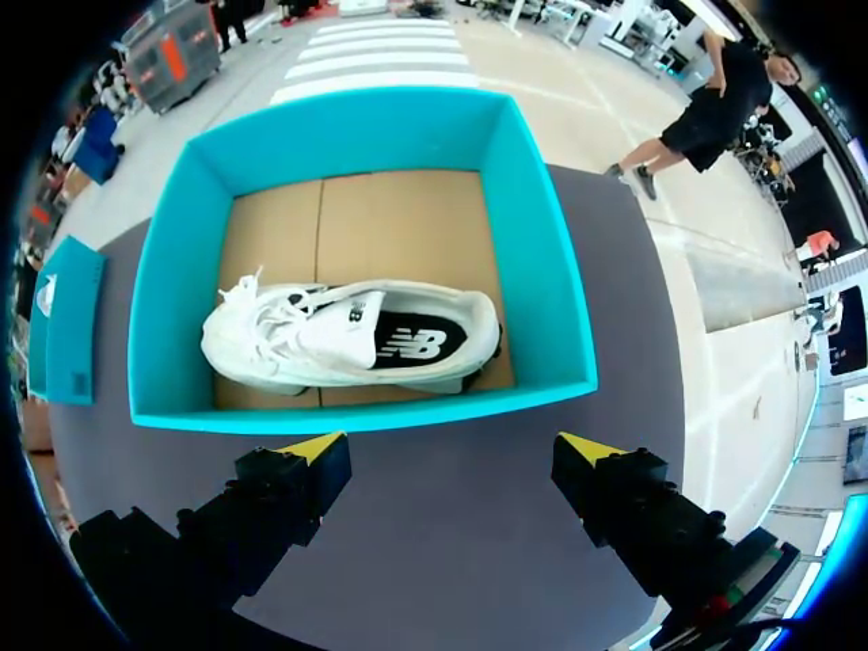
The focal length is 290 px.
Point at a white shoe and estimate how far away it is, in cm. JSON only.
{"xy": [353, 337], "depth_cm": 18.4}
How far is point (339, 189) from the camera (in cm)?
30.9
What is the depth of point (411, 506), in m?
0.27
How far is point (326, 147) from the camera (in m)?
0.26
